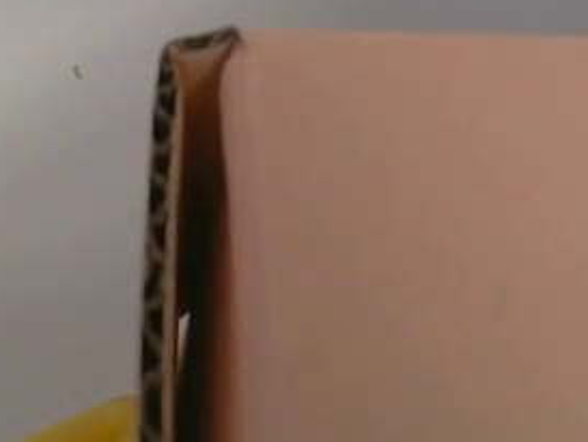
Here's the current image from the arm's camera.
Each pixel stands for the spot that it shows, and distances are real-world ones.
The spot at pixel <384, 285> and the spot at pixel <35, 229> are 119 millimeters apart.
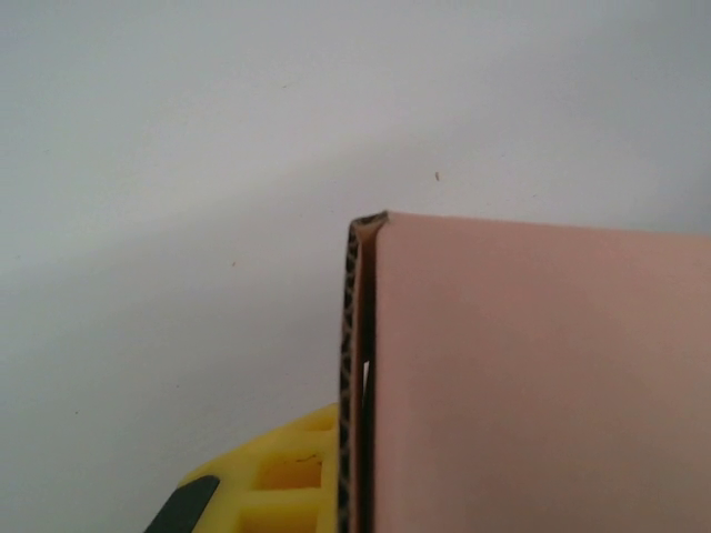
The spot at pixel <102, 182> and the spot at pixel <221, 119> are 65 millimeters apart.
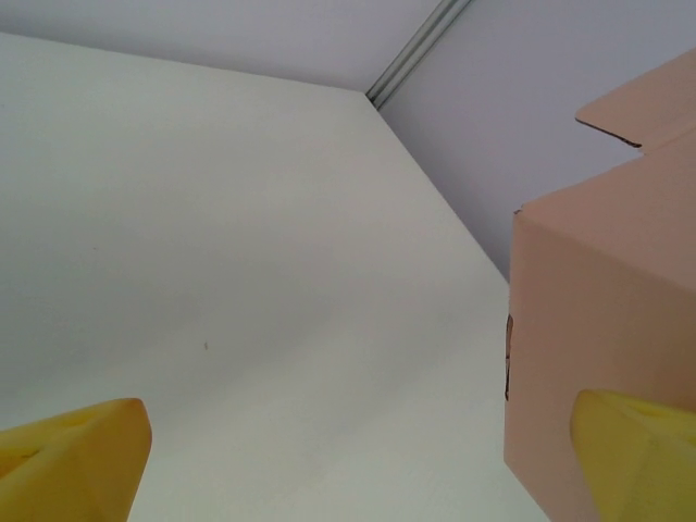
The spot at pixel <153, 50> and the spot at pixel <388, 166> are 361 millimeters apart.
